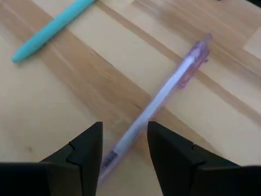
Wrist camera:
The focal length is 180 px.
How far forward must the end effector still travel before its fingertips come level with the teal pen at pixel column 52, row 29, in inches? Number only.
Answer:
1.9
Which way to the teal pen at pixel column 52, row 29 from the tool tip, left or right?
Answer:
left
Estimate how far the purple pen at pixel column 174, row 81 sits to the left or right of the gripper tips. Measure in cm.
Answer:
right by 3.5
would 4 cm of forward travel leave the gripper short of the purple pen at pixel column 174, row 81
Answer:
No
